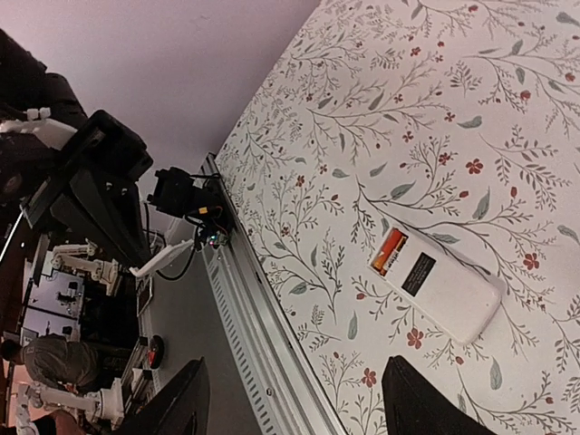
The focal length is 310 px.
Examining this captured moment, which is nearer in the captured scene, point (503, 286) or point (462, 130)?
point (503, 286)

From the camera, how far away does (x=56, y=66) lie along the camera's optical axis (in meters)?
0.522

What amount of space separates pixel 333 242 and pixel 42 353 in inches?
109.53

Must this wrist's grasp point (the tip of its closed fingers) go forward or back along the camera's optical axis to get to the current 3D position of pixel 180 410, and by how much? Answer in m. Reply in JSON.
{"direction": "back", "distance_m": 0.024}

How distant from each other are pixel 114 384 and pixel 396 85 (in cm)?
114.6

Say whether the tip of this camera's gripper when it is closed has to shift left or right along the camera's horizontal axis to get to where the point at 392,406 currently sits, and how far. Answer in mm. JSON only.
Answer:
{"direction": "right", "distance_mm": 31}

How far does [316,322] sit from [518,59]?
37.3 cm

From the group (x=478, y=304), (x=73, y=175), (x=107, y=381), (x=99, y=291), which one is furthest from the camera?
(x=99, y=291)

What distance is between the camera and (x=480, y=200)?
0.796 feet

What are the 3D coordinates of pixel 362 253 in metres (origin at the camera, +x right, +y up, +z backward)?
(0.077, -0.041, -0.330)

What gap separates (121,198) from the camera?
0.209m

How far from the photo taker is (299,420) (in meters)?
0.313

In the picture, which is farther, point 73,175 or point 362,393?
point 362,393

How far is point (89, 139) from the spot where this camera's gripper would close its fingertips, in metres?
0.192

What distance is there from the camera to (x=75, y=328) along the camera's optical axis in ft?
9.620

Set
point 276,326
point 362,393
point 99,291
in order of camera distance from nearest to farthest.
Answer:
point 362,393 < point 276,326 < point 99,291

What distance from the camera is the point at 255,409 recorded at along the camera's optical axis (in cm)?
37.2

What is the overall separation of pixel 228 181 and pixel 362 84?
35.1 cm

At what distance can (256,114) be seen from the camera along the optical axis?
650 millimetres

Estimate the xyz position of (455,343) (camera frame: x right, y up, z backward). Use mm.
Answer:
(138, -108, -221)

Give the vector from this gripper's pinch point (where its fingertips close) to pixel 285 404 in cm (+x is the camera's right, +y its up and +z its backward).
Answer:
(-0.8, -17.9, -24.0)

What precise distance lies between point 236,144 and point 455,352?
593mm

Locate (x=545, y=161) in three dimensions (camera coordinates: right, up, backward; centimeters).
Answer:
(21.7, 4.7, -20.1)

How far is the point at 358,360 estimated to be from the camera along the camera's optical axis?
0.945 ft

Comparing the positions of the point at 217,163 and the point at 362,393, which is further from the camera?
the point at 217,163

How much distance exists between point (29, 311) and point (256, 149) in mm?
4024

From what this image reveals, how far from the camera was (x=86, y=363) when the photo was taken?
2.042m
